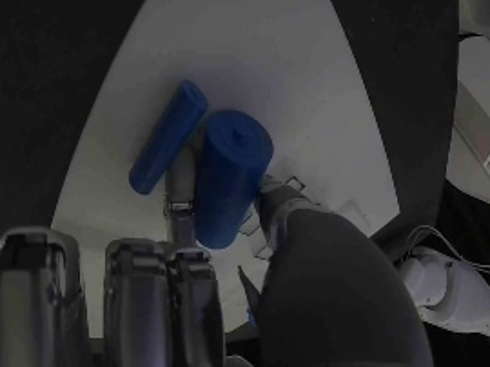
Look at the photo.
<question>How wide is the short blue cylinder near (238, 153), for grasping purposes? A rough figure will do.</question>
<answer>3 cm</answer>
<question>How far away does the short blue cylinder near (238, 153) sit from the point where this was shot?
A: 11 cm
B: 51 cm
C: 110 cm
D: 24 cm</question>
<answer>A</answer>
